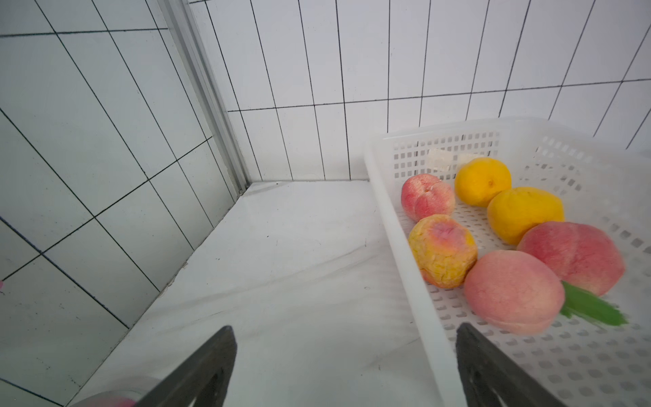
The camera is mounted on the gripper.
Query: How much farther than point (83, 182) is point (500, 94) from the camera?
Result: About 0.105 m.
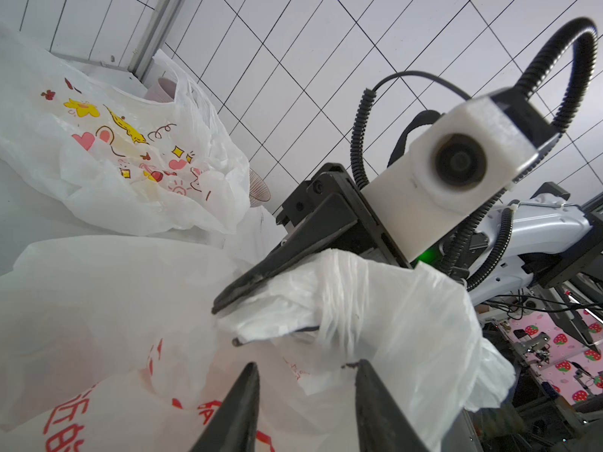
Query: How much farther than point (160, 183) is point (184, 109) from the camera?
Result: About 0.075 m.
